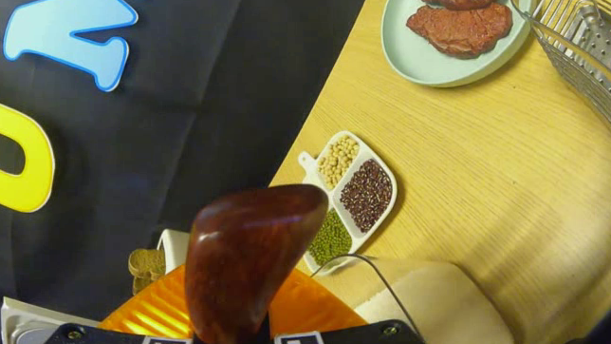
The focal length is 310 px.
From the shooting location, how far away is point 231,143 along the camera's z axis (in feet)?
1.877

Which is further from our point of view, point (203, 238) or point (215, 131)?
point (215, 131)

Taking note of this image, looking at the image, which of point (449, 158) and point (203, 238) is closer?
point (203, 238)

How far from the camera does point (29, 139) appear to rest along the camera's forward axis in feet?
1.419

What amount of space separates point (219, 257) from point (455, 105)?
0.920 ft

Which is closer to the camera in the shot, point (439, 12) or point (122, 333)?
point (122, 333)

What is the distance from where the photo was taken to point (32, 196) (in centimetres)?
48.6

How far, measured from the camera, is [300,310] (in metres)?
0.100

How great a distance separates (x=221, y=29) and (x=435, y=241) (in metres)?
0.484

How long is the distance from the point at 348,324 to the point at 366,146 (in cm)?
27.4

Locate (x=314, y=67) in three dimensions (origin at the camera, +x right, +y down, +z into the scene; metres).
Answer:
(0.023, -0.217, 0.543)

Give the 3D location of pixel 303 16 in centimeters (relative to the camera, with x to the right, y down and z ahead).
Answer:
(1.0, -31.3, 48.7)

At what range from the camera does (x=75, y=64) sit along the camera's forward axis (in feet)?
1.334

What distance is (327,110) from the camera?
48.0 centimetres

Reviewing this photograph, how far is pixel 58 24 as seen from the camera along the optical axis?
35.7cm

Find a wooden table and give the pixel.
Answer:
(530, 178)

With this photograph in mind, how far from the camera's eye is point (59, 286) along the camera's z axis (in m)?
0.613

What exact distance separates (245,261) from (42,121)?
632 mm
